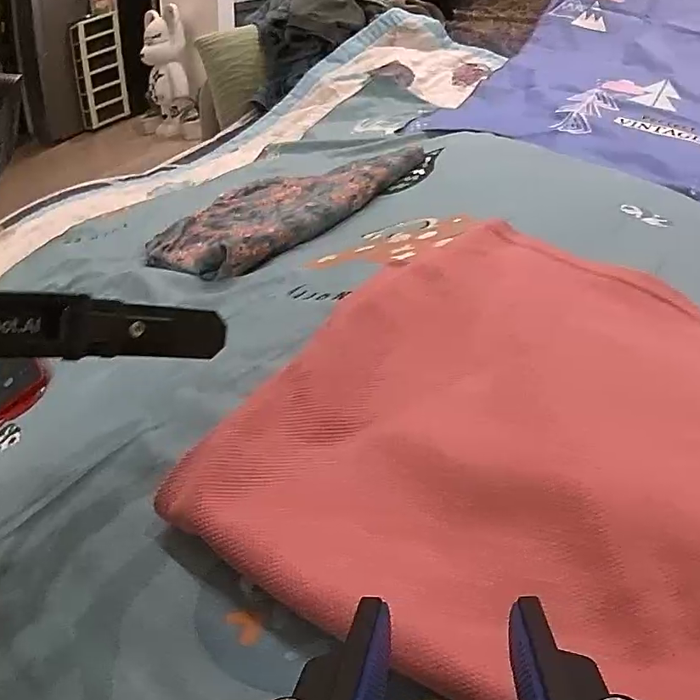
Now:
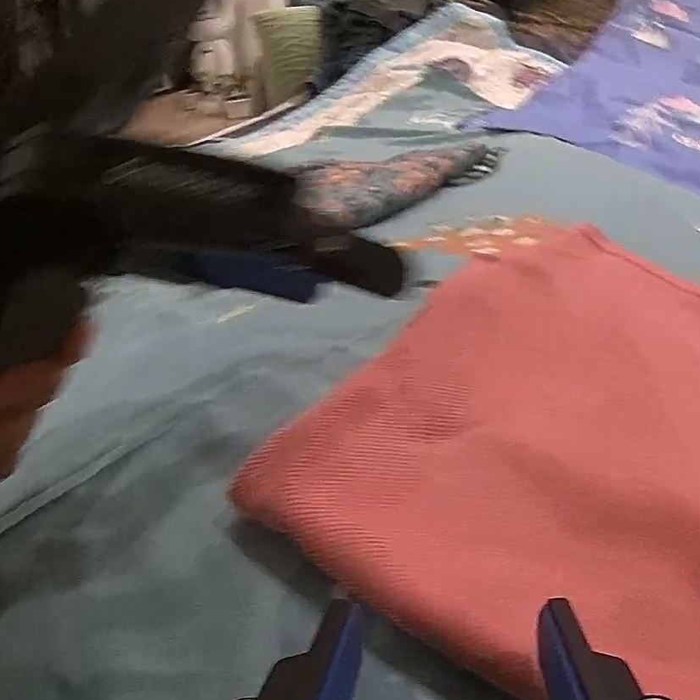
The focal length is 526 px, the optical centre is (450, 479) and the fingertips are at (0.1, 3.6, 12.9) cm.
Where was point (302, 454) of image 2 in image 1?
[213, 465]
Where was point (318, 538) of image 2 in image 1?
[230, 539]
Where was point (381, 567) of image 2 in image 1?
[289, 565]
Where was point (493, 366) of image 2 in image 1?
[391, 367]
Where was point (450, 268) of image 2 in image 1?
[366, 277]
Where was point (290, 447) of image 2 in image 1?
[203, 459]
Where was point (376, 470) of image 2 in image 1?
[279, 474]
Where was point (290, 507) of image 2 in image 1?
[204, 513]
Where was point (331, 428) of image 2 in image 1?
[238, 439]
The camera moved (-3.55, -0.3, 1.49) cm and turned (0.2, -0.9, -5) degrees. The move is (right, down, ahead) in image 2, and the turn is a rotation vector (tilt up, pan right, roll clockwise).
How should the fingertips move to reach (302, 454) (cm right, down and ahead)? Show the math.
Same point in image 1: (213, 465)
Lens distortion: too large to triangulate
Estimated depth ~ 16.6 cm
Right of the camera = (x - centre x) * depth / focal length = (302 - 450) * 16.6 / 526 = -4.7 cm
Down from the camera = (y - centre y) * depth / focal length = (454 - 479) * 16.6 / 526 = -0.8 cm
Offset = (right, down, depth) - fingertips = (-4.7, -0.8, 16.6) - (0.1, 3.6, 12.9) = (-4.8, -4.4, 3.7) cm
Is that point where the fingertips would close? no
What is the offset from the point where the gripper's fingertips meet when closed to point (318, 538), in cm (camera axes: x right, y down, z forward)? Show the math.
Same point in image 1: (230, 539)
Lens distortion: too large to triangulate
Estimated depth ~ 14.9 cm
Right of the camera = (x - centre x) * depth / focal length = (318 - 450) * 14.9 / 526 = -3.7 cm
Down from the camera = (y - centre y) * depth / focal length = (538 - 479) * 14.9 / 526 = 1.7 cm
Offset = (right, down, depth) - fingertips = (-3.7, 1.7, 14.9) - (0.1, 3.6, 12.9) = (-3.8, -1.9, 2.0) cm
Is that point where the fingertips would close? no
